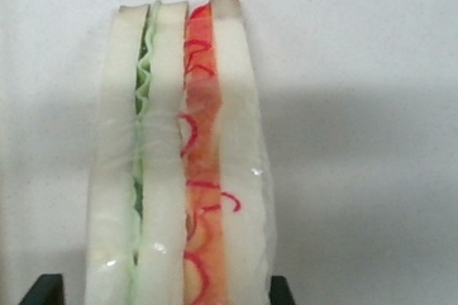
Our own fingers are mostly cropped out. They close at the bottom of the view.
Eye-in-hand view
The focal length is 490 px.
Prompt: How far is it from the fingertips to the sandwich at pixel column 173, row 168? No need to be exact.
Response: The sandwich at pixel column 173, row 168 is 0.05 m away.

